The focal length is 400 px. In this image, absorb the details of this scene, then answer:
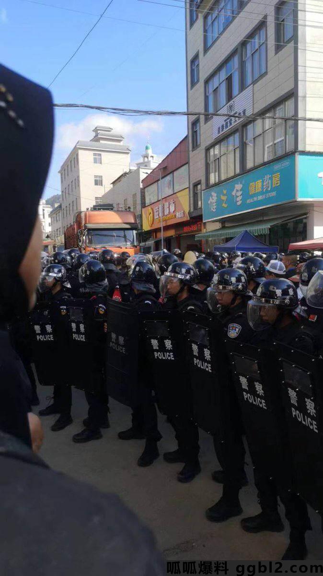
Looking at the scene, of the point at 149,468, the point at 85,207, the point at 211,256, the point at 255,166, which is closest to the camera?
the point at 149,468

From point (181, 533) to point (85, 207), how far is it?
193 ft

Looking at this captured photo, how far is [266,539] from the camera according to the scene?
2961mm

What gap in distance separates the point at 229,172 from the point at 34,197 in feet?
75.6

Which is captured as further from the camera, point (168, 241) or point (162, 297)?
point (168, 241)

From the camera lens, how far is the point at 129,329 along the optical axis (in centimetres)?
389

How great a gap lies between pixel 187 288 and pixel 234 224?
18.6 metres

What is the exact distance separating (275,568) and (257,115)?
19238mm

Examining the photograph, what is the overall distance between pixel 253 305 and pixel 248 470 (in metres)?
1.73

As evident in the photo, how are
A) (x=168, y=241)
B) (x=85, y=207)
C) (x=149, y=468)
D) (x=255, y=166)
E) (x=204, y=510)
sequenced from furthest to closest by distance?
(x=85, y=207)
(x=168, y=241)
(x=255, y=166)
(x=149, y=468)
(x=204, y=510)

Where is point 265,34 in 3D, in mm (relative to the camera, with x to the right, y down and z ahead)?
(4615, -11213, 17875)

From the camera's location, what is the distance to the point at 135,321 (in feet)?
12.5

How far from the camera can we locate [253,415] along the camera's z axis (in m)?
2.77

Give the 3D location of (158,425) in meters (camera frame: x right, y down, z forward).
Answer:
(-0.04, 1.73, 5.11)

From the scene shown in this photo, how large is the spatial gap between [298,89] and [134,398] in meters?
15.5

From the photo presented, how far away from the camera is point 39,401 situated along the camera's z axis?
5.86 meters

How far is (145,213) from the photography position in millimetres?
35469

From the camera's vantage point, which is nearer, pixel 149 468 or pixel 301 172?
pixel 149 468

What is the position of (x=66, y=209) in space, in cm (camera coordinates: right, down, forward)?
(-1588, -1323, 6775)

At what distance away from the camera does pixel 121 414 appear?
540 cm

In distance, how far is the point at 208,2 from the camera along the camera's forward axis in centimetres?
2355

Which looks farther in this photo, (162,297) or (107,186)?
(107,186)

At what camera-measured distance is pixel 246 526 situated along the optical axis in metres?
3.06
